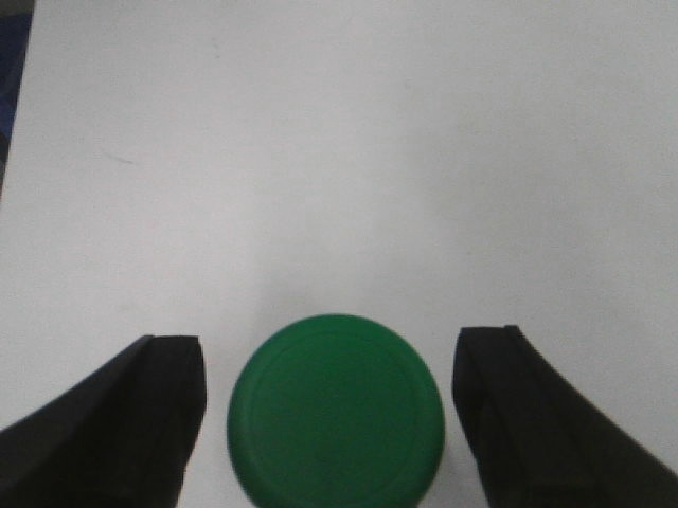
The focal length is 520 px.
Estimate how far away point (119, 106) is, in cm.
24.4
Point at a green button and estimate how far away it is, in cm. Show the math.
Position in the image: (334, 413)
Edges: (229, 411), (443, 411)
Apparent span = 443 - 229 = 214 px
True span ~ 4.2 cm
Depth = focal length * true span / apparent span = 520 * 4.2 / 214 = 10.2 cm
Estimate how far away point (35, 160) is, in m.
0.231
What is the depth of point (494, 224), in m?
0.199
